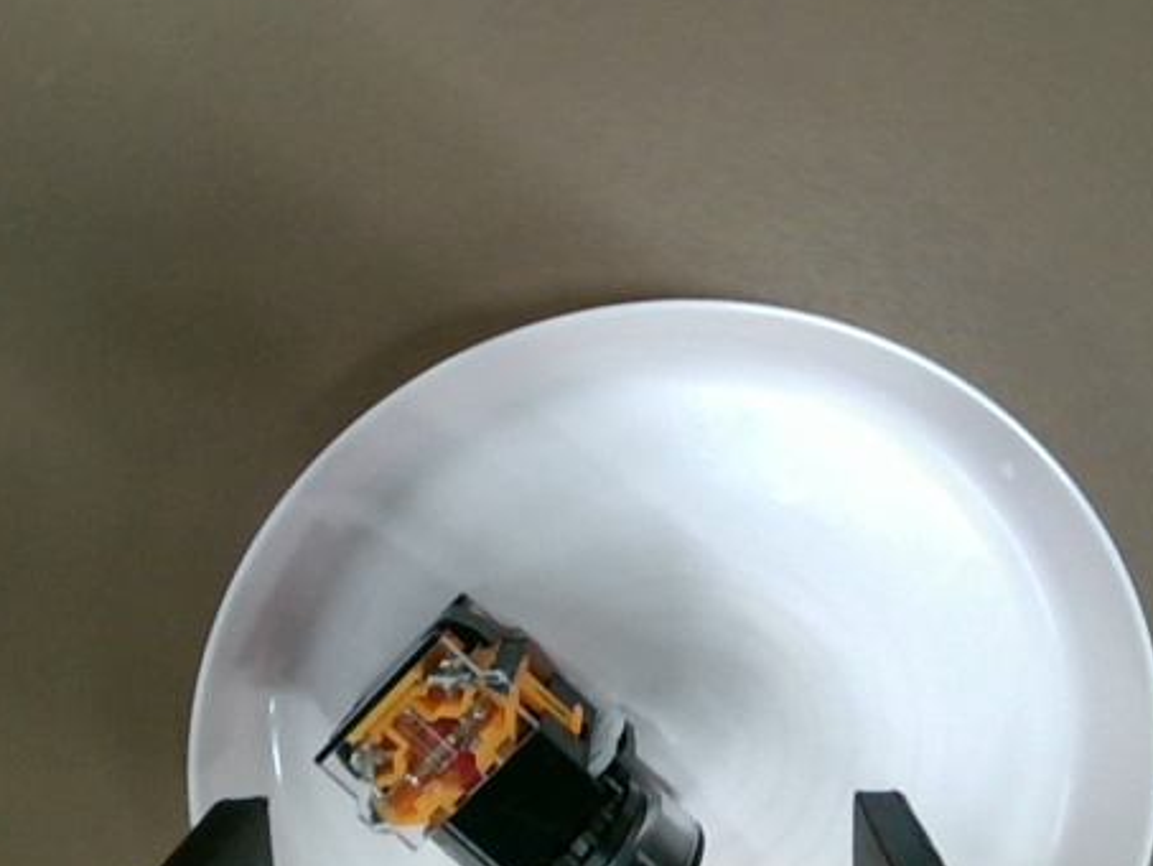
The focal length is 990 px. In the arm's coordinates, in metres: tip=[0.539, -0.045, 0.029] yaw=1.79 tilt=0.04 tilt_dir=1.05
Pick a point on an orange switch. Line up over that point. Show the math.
Orange switch: at (515, 778)
Going straight down, the gripper lands at: (562, 787)
Offset right in the image ≈ -0.008 m
Offset up in the image ≈ 0.002 m
Image right, in the arm's axes = (cos(yaw), sin(yaw)) = (cos(1.79), sin(1.79)) = (-0.217, 0.976)
Image up, in the arm's axes = (-sin(yaw), cos(yaw)) = (-0.976, -0.217)
Move = offset right × image right + offset up × image up = -0.008 × (-0.217, 0.976) + 0.002 × (-0.976, -0.217) = (0.000, -0.008) m
New position = tip + move = (0.539, -0.045) + (0.000, -0.008) = (0.539, -0.053) m
Distance to move = √(0.000² + (-0.008)²) = 0.008 m
Lined up to begin with (within 0.02 m)? 0.008 < 0.02, so yes
